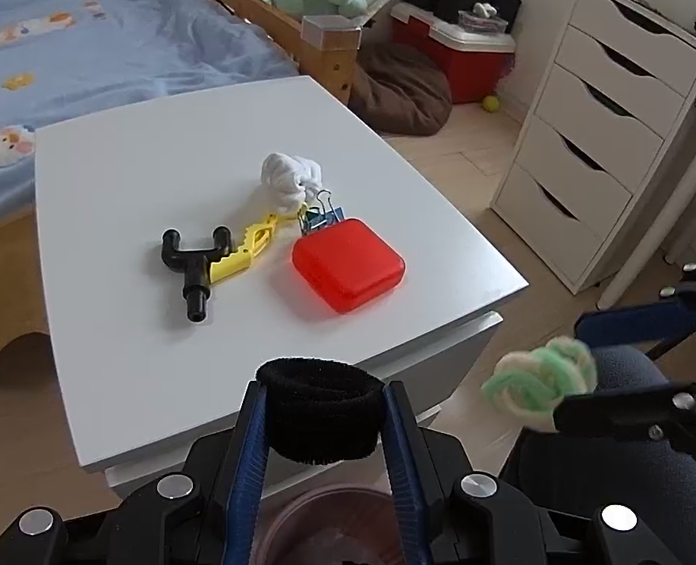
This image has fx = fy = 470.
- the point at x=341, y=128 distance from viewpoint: 0.476 m
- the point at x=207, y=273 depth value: 0.299 m
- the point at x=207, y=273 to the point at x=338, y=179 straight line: 0.165 m
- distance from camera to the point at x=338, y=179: 0.412 m
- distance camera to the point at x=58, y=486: 0.591 m
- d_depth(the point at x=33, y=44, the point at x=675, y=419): 0.639 m
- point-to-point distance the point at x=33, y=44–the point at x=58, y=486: 0.901 m
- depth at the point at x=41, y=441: 0.633 m
